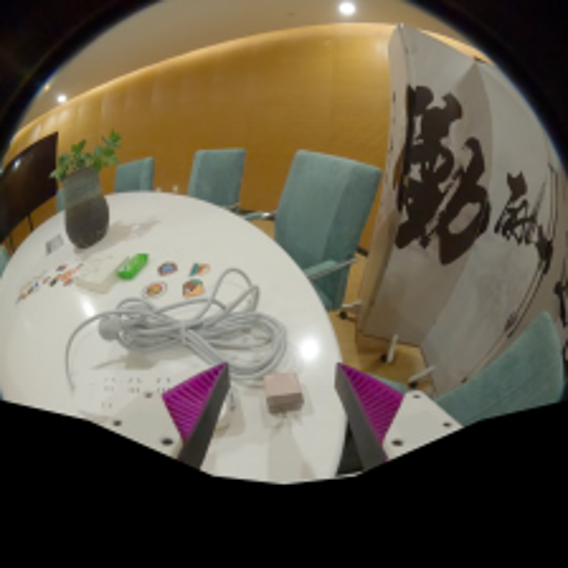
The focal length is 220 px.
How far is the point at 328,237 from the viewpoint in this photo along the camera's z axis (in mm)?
846

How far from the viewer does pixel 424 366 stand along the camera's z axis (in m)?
1.08

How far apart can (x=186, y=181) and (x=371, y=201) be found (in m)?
2.95

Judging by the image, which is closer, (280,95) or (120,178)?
(120,178)

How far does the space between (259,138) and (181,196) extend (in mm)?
1773

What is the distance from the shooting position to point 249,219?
1.08 m

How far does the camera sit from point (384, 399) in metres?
0.10

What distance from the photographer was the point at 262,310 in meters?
0.37

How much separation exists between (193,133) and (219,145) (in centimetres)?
46.9

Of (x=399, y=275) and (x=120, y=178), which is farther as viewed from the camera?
(x=120, y=178)

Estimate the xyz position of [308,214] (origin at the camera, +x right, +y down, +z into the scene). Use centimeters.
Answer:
(10.2, -29.4, 91.4)

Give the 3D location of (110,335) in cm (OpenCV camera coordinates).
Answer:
(-23.4, 7.1, 22.1)

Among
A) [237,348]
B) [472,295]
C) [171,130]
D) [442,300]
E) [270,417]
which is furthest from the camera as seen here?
[171,130]

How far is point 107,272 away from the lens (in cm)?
38.0

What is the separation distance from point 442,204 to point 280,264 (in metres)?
0.74

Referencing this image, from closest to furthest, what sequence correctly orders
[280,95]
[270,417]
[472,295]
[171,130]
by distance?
[270,417]
[472,295]
[280,95]
[171,130]

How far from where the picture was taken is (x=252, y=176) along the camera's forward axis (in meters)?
2.52

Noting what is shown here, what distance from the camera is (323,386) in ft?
0.86

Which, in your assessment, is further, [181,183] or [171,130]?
[181,183]

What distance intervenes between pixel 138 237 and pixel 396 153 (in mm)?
1081

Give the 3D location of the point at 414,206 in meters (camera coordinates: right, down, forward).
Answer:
(0.527, -0.310, 0.746)

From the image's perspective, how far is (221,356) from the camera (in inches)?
10.35

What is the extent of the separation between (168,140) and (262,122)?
4.756 feet
